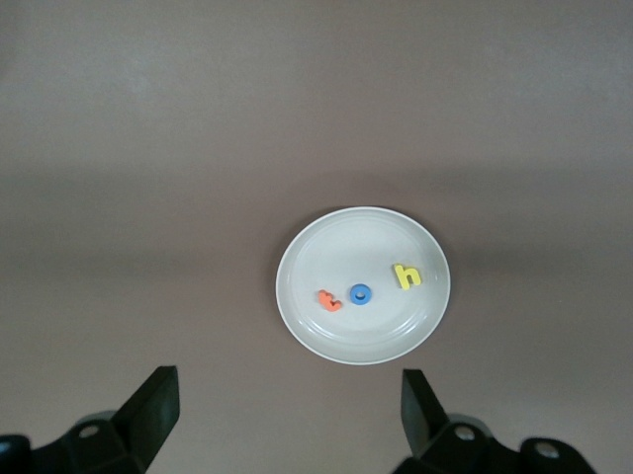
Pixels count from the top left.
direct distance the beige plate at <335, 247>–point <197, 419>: 32.3 cm
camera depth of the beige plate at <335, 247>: 44.4 cm
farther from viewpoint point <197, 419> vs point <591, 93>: point <197, 419>
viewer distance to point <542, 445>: 9.7 cm
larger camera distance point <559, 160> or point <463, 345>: point <463, 345>
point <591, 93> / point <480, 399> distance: 38.8 cm
